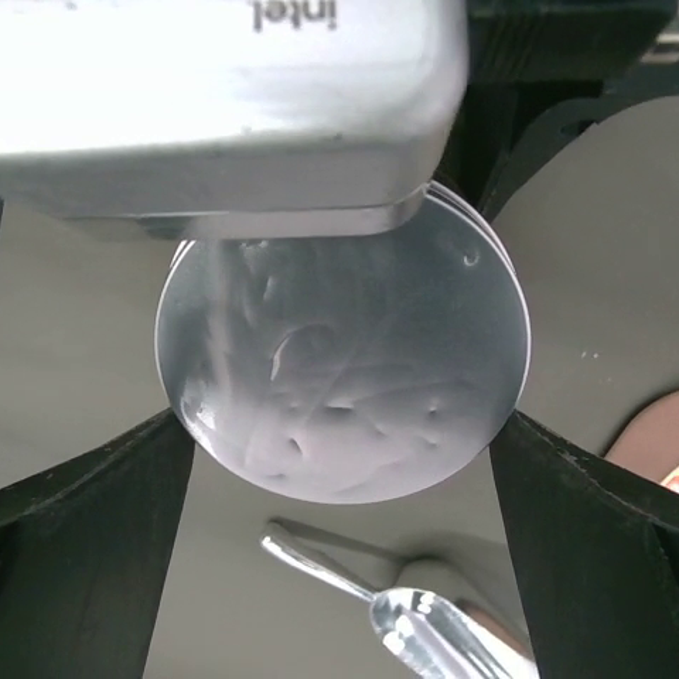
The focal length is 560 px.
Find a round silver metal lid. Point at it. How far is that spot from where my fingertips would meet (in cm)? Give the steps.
Where the fingertips would meet: at (339, 419), depth: about 14.9 cm
Round silver metal lid: at (343, 368), depth: about 12.0 cm
Ahead = object depth - fingertip depth = 12.0 - 14.9 = -2.9 cm
Right of the fingertips: about 0.1 cm
Down from the fingertips: about -1.5 cm
Distance = sqrt(ahead^2 + right^2 + down^2) = sqrt((-2.9)^2 + 0.1^2 + (-1.5)^2) = 3.3 cm
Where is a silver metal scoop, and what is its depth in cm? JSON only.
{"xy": [427, 633], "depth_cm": 28.5}
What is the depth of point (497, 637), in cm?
25.9
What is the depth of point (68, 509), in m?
0.083
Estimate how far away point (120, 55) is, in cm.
3.8
